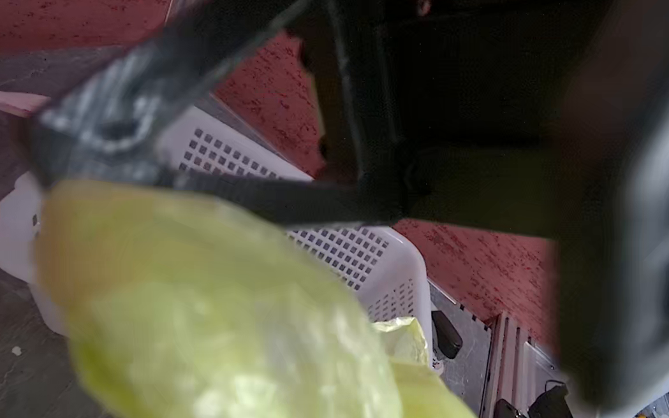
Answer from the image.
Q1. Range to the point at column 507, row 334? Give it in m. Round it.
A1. About 0.73 meters

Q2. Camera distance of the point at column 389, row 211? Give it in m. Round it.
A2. About 0.12 meters

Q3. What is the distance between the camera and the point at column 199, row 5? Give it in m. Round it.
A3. About 0.08 meters

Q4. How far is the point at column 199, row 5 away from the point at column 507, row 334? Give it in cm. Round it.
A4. About 77 centimeters

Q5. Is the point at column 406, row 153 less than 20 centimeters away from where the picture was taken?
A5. Yes

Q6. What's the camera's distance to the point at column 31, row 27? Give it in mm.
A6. About 636 millimeters

